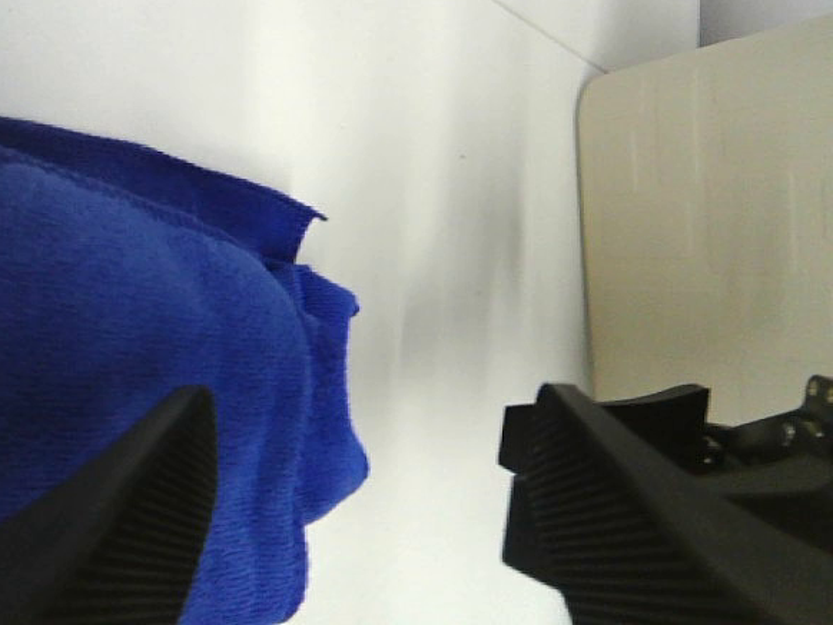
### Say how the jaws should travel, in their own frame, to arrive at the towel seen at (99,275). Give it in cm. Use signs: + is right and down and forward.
(-5.6, -1.6, +3.5)

